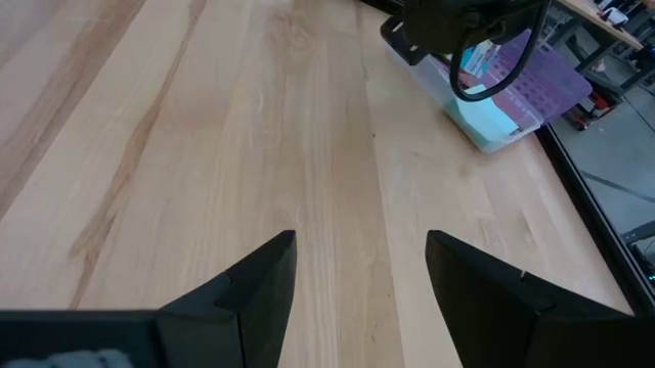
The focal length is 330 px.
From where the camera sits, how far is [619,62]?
325.4 centimetres

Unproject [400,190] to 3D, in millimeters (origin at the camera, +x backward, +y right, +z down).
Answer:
(-306, 66, 4)

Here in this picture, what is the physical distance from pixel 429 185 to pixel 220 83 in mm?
216

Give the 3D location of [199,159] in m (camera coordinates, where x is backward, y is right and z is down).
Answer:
(-0.235, -0.092, -0.019)

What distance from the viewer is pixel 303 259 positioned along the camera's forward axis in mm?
226

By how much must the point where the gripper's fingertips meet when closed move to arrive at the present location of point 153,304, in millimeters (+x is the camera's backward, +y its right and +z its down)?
(-65, -104, 44)

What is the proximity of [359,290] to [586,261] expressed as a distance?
30.1 centimetres

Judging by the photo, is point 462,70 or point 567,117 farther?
point 567,117

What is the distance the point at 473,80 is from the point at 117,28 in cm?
43.0

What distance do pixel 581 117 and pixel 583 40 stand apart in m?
0.66

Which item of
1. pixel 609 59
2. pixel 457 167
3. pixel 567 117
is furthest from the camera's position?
pixel 609 59

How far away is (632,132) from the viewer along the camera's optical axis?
3.58 m

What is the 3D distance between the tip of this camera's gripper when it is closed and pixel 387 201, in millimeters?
185

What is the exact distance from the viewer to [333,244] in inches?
9.52

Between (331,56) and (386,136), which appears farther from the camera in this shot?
(331,56)

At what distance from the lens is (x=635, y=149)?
331.6 centimetres

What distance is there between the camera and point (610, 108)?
2968 mm

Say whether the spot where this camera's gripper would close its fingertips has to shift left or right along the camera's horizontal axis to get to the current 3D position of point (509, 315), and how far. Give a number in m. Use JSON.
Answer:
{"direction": "right", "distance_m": 0.025}

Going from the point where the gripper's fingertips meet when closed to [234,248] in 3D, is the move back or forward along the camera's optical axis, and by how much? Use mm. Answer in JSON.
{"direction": "forward", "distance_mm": 100}

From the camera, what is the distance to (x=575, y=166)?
1.468 ft

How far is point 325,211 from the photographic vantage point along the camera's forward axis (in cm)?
25.6

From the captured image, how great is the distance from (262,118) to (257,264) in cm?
22.3

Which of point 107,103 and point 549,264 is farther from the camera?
point 549,264

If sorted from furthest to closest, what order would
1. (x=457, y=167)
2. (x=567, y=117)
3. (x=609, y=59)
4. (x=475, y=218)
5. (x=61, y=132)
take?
(x=609, y=59) > (x=567, y=117) > (x=457, y=167) > (x=475, y=218) > (x=61, y=132)

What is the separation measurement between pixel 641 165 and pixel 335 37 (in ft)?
13.21

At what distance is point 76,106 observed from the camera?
21.9 cm

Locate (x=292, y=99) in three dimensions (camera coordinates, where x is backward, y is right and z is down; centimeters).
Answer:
(-31.5, -3.5, -8.2)
